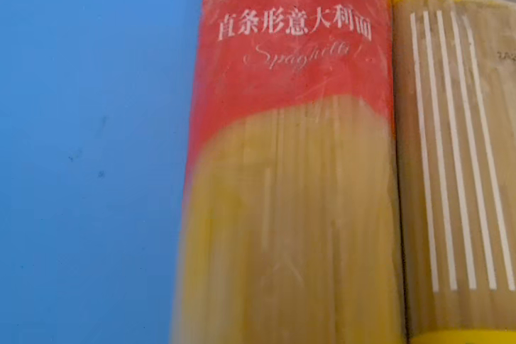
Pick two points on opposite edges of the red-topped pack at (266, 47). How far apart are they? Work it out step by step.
Physical size: about 7.3 cm
Edge pixels: (198, 50), (390, 43)
Size in pixels = sqrt((390 - 198)^2 + (50 - 43)^2) = 192 px
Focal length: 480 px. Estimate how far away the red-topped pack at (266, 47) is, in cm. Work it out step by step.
Depth = focal length * physical size / size in pixels = 480 * 7.3 / 192 = 18.2 cm
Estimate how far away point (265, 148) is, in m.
0.150
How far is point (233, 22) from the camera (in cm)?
17.9
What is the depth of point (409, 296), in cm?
15.0
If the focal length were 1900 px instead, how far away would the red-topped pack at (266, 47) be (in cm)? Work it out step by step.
Depth = focal length * physical size / size in pixels = 1900 * 7.3 / 192 = 72.2 cm
